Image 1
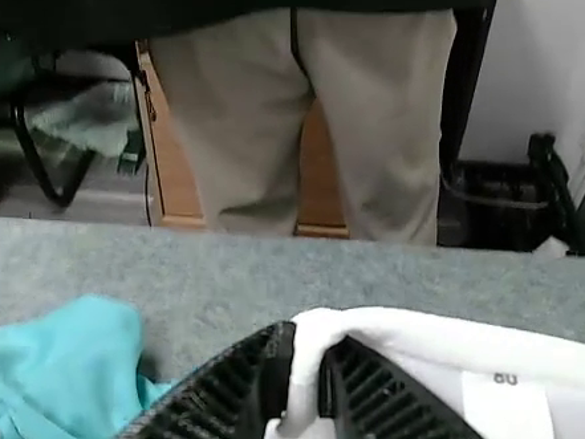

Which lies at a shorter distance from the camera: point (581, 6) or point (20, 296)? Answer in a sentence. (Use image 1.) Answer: Point (20, 296) is closest.
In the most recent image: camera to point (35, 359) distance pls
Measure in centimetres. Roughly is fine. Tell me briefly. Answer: Looks like 50 cm.
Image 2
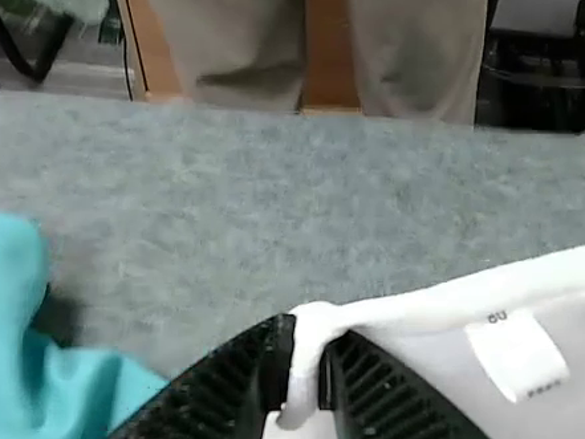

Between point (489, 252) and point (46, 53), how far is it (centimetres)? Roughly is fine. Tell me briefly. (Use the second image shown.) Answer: Just about 134 cm.
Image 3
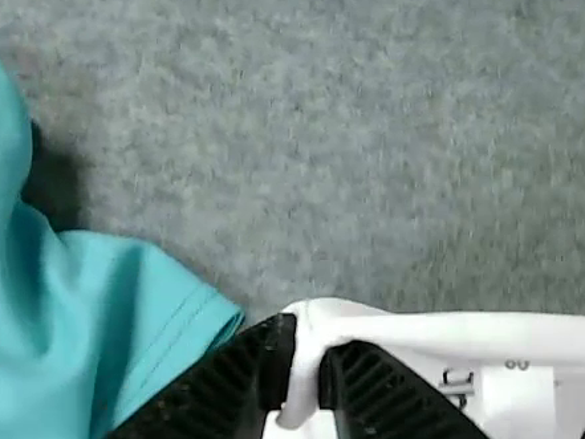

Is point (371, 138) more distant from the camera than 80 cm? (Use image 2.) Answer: no
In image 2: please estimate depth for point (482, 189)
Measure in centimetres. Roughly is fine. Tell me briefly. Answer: 38 cm from the camera.
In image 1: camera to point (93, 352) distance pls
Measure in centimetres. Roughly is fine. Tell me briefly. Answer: About 50 cm from the camera.
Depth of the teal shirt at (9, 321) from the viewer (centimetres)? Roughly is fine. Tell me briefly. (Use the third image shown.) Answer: 21 cm, roughly.
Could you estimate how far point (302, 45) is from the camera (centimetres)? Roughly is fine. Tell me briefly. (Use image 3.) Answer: 26 cm or so.
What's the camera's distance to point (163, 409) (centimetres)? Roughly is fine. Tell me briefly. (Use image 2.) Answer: About 10 cm.
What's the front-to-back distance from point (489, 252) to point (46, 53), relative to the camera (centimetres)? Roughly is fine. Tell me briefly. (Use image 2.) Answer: 109 cm behind.
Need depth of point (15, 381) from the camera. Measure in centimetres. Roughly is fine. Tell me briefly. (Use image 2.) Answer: Looks like 28 cm.
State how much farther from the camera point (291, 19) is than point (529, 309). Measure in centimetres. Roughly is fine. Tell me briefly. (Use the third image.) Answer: Estimated 4 cm.
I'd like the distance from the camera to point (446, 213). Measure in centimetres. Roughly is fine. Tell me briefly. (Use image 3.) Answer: 24 cm.
